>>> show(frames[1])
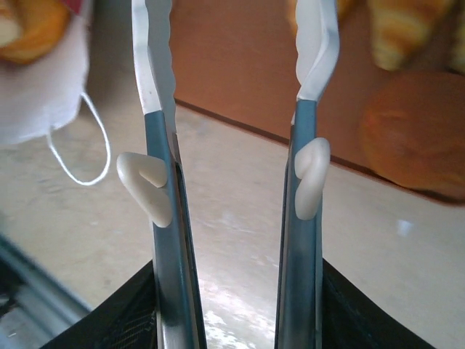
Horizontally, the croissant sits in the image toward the right.
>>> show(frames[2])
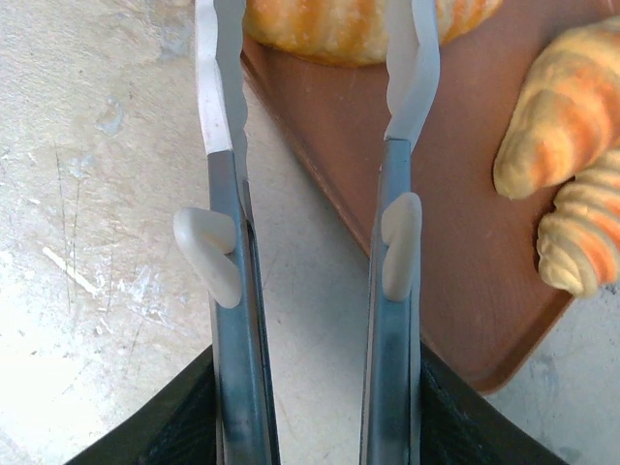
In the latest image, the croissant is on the right.
